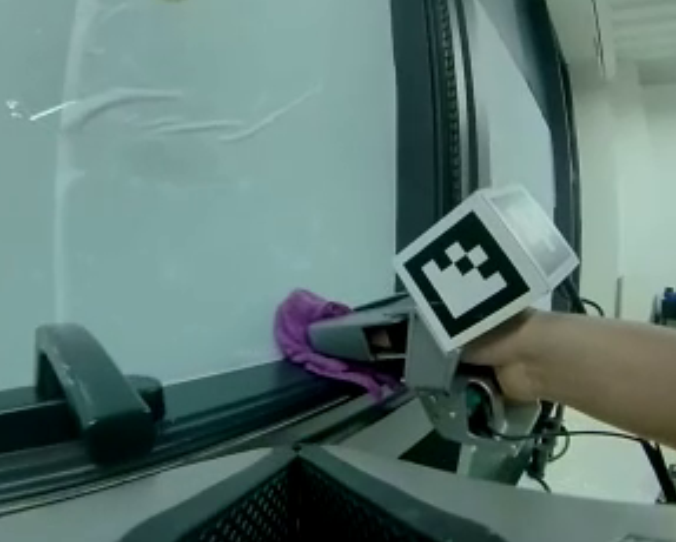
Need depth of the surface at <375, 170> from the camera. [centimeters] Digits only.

42.5

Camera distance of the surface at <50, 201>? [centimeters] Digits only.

16.6

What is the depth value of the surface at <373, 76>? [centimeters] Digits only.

41.5

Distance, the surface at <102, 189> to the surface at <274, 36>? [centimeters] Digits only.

21.8

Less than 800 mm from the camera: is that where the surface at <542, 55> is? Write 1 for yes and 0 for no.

0

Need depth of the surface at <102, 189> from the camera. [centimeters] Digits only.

19.0

